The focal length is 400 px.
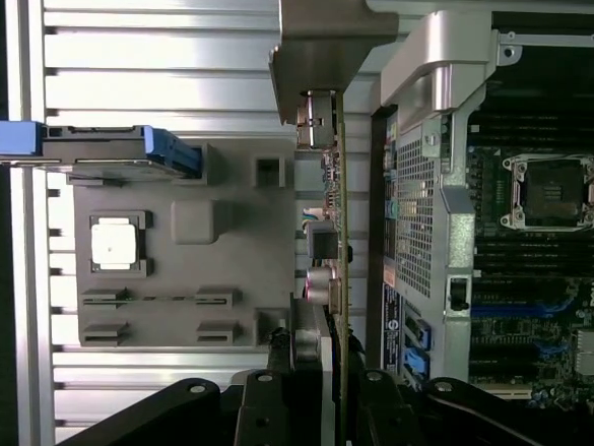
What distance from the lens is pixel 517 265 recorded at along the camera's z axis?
390 millimetres

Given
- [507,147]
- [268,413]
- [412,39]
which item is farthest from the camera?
[507,147]

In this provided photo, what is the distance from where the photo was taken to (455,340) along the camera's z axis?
0.242m

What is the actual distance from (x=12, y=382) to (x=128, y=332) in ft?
4.036

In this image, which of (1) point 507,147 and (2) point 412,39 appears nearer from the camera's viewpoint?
(2) point 412,39

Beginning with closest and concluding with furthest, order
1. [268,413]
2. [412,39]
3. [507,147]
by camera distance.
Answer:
[268,413] → [412,39] → [507,147]

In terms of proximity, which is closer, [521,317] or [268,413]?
[268,413]

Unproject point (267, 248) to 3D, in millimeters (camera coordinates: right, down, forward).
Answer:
(-29, 25, 400)

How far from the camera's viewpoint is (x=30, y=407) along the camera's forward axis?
1.338 feet

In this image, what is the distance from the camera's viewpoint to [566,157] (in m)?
0.386

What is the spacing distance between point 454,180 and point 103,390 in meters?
0.394

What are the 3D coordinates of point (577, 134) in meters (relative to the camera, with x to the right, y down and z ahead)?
(0.272, -0.086, 0.385)

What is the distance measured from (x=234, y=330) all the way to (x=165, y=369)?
0.091 m

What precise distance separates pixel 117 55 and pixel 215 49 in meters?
0.098

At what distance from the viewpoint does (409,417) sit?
86 millimetres

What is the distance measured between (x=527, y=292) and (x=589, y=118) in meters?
0.178

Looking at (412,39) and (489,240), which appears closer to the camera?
(412,39)

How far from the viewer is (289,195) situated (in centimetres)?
39.7

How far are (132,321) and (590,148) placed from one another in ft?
1.579

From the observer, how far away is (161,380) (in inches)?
16.05

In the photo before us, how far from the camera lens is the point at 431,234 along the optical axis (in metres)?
0.265

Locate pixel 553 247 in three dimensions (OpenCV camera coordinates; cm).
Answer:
(25.3, 2.4, 39.0)

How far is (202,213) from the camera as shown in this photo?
256 millimetres
